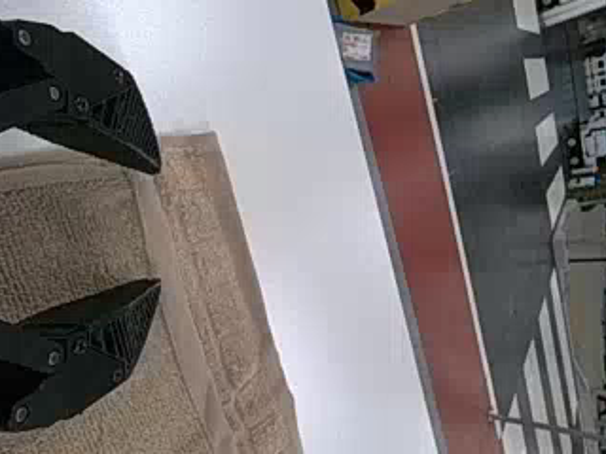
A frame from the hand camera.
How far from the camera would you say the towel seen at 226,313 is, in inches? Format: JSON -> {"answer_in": 9.5}
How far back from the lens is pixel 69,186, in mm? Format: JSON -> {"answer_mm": 182}
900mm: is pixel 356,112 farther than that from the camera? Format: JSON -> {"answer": true}
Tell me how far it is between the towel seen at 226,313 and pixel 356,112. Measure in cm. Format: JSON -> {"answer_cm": 184.1}
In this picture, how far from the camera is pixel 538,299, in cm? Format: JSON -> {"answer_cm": 462.4}
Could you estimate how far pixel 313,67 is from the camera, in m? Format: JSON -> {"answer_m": 0.334}
